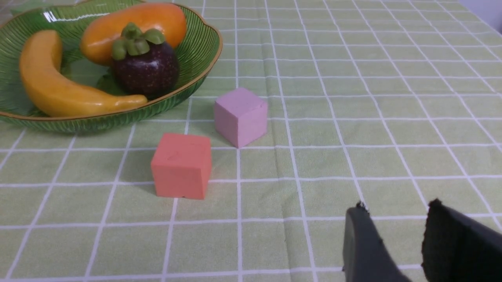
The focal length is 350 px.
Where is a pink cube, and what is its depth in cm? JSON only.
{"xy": [240, 116], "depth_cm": 30.2}
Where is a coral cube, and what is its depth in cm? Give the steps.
Pixel: (181, 165)
Opposite edges: (178, 197), (183, 134)
Span in pixels = √((183 - 178)² + (197 - 134)²) = 63 px
Real span ≈ 4.9 cm
Distance from the camera = focal length × real span / span in pixels = 350 × 4.9 / 63 = 27.2 cm
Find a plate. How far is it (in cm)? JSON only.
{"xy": [196, 58], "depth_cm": 42.2}
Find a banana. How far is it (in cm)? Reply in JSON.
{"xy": [55, 86], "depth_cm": 32.2}
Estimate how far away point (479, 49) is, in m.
0.495
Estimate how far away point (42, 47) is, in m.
0.369
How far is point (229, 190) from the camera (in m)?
0.287
